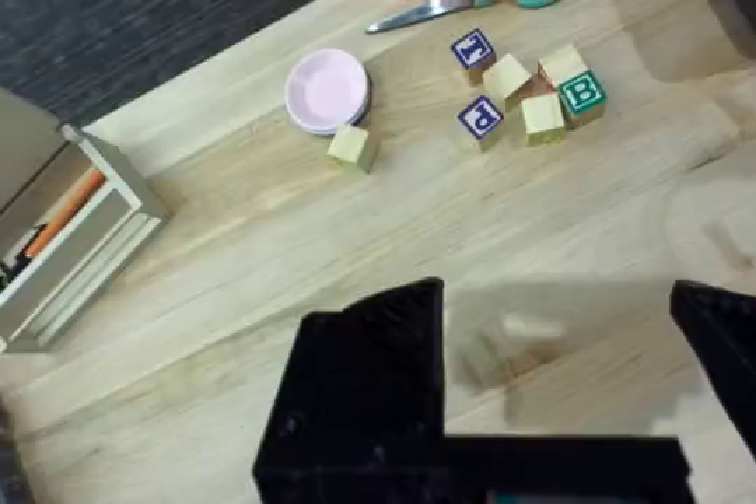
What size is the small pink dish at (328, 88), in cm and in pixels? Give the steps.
Actual size ~ 8.0 cm
Opposite edges: (296, 122), (357, 61)
Size in pixels = sqrt((357 - 296)**2 + (122 - 61)**2) = 86 px
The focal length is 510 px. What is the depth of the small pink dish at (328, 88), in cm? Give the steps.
Distance from the camera = focal length * actual size / size in pixels = 510 * 8.0 / 86 = 47.4 cm
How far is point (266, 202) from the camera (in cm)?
47.9
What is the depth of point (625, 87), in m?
0.435
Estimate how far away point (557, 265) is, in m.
0.418
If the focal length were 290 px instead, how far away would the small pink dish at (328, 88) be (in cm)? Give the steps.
Distance from the camera = focal length * actual size / size in pixels = 290 * 8.0 / 86 = 27.0 cm
